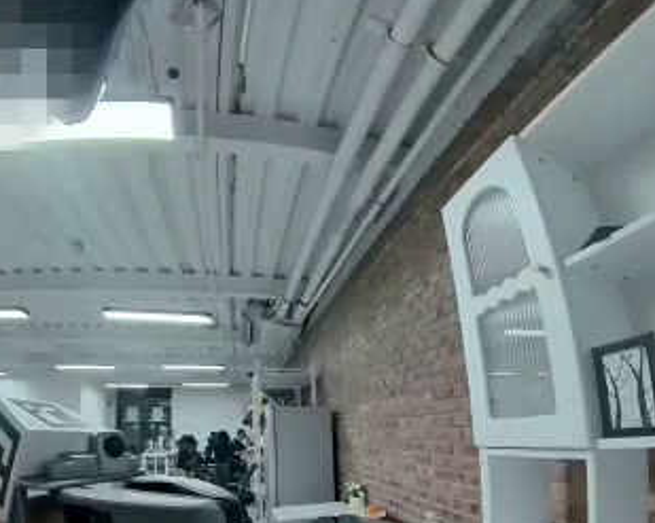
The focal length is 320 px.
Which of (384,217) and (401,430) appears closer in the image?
(401,430)

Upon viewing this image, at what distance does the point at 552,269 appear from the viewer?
0.519 metres

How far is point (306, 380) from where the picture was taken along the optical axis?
3.532 metres

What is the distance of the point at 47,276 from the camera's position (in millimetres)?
3073

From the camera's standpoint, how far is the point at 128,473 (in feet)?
0.602

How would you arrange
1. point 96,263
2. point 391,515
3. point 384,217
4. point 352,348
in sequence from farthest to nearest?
point 96,263
point 352,348
point 384,217
point 391,515

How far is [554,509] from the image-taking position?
58.8 cm

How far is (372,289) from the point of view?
87.35 inches

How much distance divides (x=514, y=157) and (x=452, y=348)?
861 mm

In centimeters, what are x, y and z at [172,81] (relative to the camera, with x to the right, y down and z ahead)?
(-76.1, -94.3, 154.2)

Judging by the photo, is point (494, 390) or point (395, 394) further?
point (395, 394)

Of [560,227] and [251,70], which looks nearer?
[560,227]

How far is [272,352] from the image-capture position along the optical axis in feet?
13.730

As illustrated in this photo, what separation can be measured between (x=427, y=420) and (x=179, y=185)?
224.6cm

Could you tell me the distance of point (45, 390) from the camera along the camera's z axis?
3.508 meters

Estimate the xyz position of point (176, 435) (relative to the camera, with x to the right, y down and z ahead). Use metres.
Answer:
(-1.970, 2.097, 3.438)

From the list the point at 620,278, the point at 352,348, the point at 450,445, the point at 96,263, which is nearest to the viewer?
the point at 620,278

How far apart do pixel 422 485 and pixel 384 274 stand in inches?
50.56

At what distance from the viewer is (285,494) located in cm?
208.5

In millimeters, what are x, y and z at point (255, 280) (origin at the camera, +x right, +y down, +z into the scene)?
(-818, 199, 3643)

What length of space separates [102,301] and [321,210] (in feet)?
10.462

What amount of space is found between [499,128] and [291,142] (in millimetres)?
1052

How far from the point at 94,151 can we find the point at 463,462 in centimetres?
270.6
